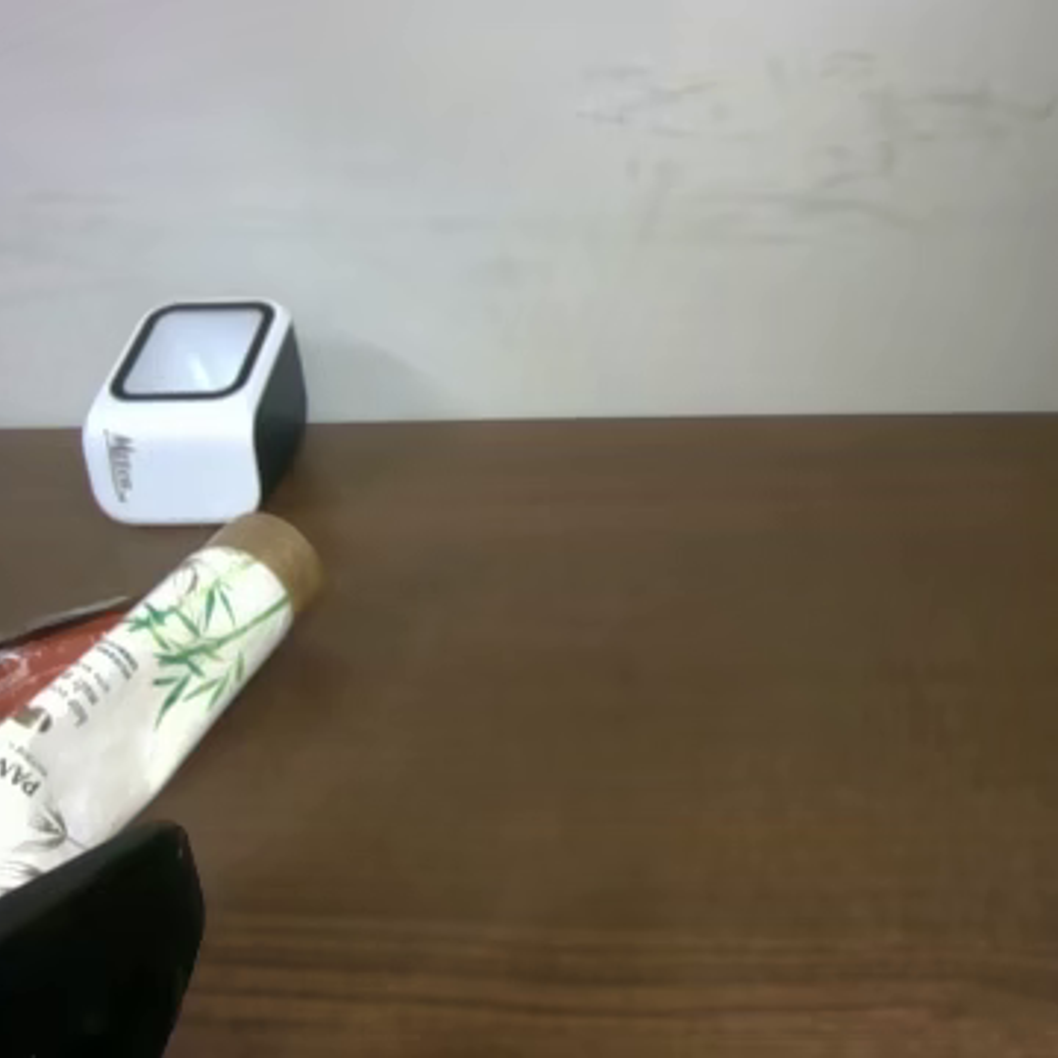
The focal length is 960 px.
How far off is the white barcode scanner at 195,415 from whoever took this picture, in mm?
~491 millimetres
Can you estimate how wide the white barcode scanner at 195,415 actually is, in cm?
~11.5 centimetres
